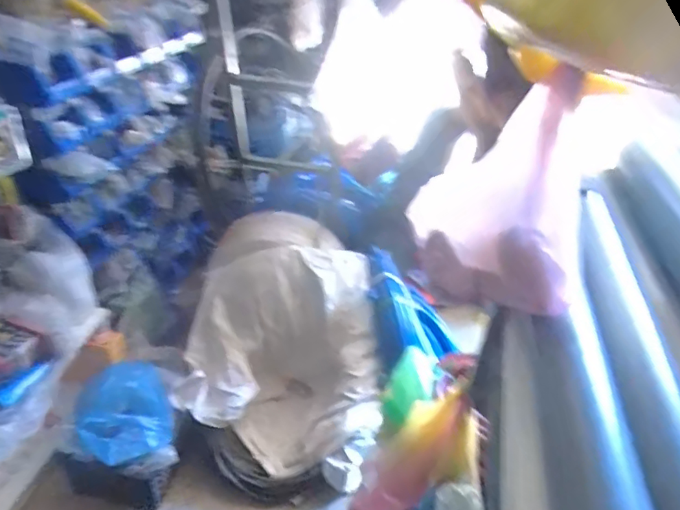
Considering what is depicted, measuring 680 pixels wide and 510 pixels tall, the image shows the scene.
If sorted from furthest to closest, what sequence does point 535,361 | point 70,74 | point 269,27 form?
point 269,27
point 70,74
point 535,361

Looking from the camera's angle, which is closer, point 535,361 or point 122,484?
point 535,361

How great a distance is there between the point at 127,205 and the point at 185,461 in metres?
0.935

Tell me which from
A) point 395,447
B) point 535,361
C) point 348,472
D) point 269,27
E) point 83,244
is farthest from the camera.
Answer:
point 269,27

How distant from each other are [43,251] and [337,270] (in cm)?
97.0

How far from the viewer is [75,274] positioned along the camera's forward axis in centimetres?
160.9

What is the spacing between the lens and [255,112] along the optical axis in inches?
99.25

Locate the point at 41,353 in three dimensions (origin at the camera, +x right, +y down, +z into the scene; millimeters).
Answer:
(-854, 280, 1466)

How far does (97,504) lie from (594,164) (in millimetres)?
1671

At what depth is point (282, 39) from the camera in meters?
2.512

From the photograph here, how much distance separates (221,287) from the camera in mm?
1911

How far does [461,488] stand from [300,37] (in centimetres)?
229.1

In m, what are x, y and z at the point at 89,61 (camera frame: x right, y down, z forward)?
(-0.786, -0.605, 1.607)

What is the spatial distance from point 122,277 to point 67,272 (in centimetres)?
33.1

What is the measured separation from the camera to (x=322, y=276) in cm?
180.2

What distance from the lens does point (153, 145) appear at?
6.455ft

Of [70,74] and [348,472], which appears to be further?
[348,472]

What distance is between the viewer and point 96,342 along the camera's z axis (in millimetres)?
1689

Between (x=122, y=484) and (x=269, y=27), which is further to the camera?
(x=269, y=27)

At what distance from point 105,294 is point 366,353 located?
0.967 metres

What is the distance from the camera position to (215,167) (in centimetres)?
233.7

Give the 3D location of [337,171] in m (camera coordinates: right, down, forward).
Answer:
(-0.011, -0.390, 2.404)

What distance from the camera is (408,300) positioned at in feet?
6.168
